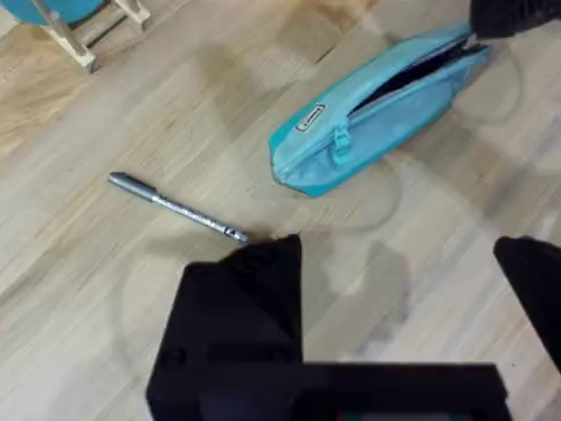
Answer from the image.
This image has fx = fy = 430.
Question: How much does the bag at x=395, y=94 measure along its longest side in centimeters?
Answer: 21.1 centimeters

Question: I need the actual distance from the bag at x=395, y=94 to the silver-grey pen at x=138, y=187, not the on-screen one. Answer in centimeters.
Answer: 24.5 centimeters

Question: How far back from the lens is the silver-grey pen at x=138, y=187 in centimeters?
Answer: 39.6 centimeters

